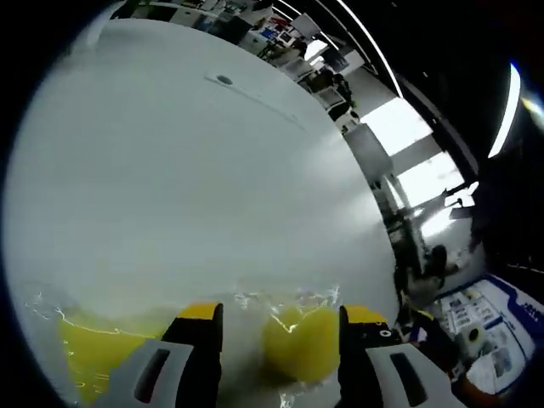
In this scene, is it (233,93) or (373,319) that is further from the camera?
(233,93)

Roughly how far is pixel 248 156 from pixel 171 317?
0.207m

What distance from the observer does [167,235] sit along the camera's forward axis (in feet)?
0.398

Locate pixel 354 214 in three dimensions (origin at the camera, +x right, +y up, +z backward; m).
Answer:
(0.179, 0.020, -0.420)

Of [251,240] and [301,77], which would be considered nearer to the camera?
[251,240]

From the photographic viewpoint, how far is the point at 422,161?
3351 mm

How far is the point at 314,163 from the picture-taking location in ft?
1.228

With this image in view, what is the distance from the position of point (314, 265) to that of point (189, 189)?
0.177m

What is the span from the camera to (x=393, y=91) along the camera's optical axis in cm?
355.3

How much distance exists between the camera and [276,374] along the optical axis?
0.126 meters

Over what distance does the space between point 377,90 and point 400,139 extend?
6.270 ft

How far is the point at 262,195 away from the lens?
8.56 inches

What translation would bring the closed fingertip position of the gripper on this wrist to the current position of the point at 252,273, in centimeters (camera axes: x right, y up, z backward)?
(-2.5, 0.3, -4.0)

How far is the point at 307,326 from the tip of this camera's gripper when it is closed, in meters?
0.045

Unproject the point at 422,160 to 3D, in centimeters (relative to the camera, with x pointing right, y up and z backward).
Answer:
(359.8, 160.8, -336.5)

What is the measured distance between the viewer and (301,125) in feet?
1.434

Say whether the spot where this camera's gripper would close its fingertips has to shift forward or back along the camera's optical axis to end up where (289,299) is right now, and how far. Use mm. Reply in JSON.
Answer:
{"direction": "forward", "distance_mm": 57}

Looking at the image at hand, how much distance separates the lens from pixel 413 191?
3.567 metres

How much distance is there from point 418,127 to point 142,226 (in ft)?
18.443

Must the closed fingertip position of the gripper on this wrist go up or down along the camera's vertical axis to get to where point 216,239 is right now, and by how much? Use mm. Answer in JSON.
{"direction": "up", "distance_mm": 36}

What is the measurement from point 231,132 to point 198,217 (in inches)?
5.74

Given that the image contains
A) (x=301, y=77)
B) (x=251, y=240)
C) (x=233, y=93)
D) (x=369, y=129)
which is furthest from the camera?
(x=301, y=77)

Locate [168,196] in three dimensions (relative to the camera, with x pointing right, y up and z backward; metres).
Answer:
(-0.098, 0.023, -0.133)

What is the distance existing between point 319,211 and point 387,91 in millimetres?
6149

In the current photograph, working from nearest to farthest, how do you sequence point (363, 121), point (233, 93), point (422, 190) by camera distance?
1. point (233, 93)
2. point (422, 190)
3. point (363, 121)

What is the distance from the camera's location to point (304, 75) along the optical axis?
6.700ft

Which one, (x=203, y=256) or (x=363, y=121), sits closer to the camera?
(x=203, y=256)
